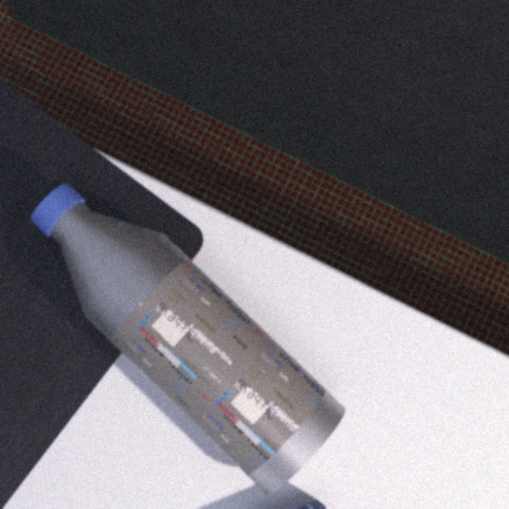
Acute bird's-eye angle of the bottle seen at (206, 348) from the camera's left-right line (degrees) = 43
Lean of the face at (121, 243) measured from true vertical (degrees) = 57
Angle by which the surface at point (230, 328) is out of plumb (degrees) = 57
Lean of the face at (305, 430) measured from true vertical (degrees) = 80
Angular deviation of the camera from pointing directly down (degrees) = 10
